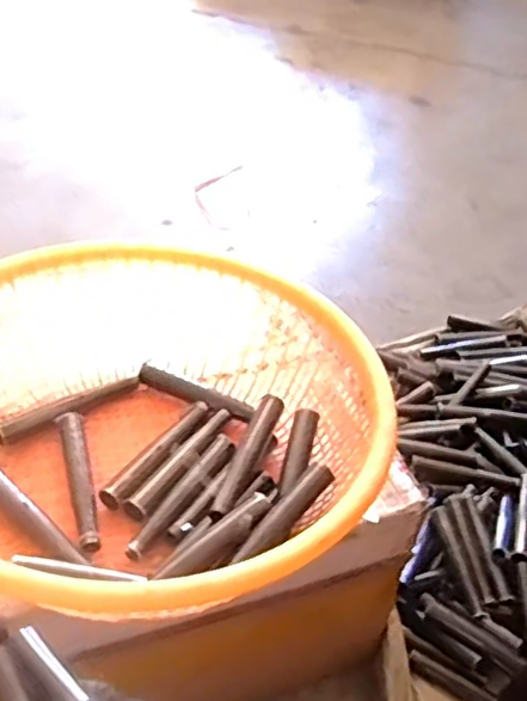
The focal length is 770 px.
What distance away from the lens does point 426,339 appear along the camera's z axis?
1.326m

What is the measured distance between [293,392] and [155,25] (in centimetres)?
199.1

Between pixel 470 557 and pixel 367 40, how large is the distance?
63.95 inches

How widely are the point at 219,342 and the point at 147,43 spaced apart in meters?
1.816

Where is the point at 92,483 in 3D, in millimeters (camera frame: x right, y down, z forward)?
(-149, 116, 657)

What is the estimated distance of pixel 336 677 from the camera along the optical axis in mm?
853

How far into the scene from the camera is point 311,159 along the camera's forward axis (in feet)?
5.640

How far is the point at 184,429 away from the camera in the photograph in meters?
0.724

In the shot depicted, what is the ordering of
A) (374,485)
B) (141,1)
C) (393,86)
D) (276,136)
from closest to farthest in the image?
(374,485), (276,136), (393,86), (141,1)

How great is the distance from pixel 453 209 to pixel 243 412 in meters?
1.099

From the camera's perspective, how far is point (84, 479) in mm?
657

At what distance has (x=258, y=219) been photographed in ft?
5.238

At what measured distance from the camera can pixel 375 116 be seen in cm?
186.3

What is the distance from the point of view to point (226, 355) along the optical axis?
78.2cm

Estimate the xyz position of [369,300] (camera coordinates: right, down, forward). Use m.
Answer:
(0.190, -0.086, 1.403)

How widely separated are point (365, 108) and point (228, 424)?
1310 millimetres

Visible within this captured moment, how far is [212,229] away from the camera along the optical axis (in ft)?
5.294

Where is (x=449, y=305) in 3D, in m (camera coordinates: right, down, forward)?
(0.338, -0.079, 1.425)

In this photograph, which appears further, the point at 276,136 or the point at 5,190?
the point at 276,136

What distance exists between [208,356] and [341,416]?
0.492 ft

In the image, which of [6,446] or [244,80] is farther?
[244,80]

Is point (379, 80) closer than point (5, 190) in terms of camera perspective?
No

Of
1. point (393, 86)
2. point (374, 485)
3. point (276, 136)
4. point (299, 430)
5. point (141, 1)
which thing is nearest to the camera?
point (374, 485)
